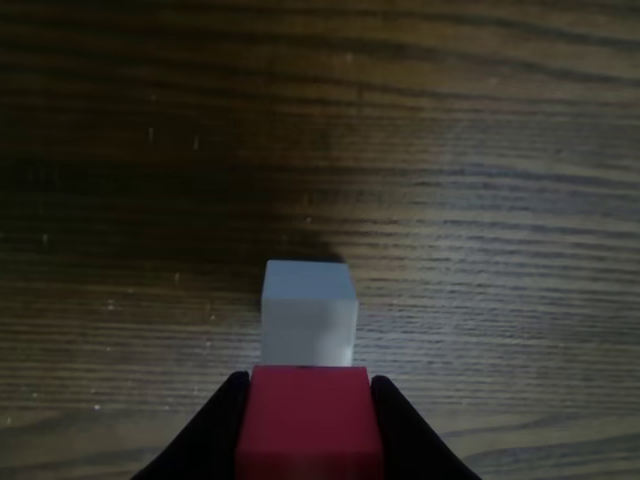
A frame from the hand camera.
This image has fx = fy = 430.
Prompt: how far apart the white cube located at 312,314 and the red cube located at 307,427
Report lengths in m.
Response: 0.037m

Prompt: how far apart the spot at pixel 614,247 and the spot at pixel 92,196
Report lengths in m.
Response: 0.166m

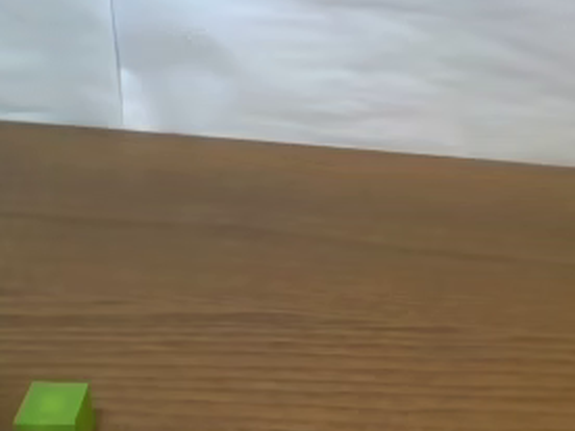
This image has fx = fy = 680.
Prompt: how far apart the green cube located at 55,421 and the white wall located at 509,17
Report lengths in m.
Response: 0.470m

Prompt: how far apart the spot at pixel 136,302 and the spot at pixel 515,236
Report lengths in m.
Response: 0.280m

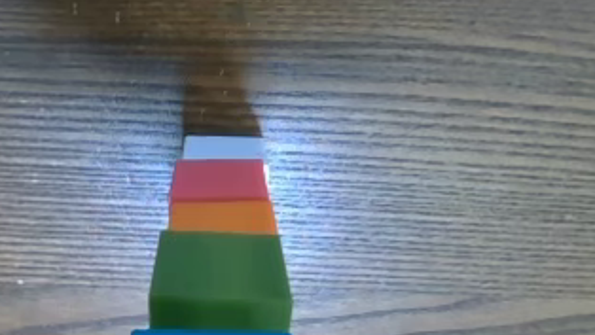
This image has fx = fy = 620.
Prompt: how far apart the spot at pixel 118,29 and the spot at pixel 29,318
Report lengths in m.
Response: 0.113m

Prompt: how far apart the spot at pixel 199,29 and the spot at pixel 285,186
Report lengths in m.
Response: 0.059m

